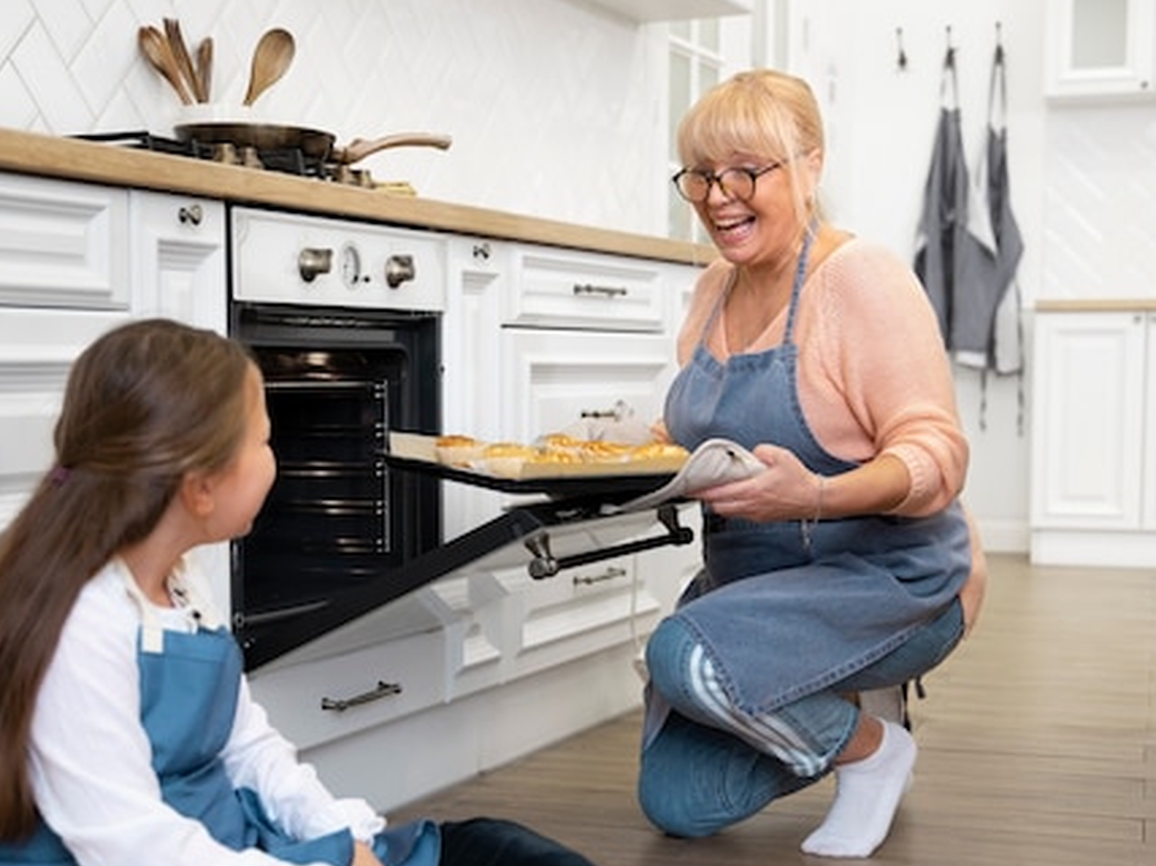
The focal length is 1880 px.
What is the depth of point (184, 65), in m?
2.967
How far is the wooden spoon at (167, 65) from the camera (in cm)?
293.2
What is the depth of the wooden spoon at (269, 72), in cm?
306.4
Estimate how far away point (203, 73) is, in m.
3.023
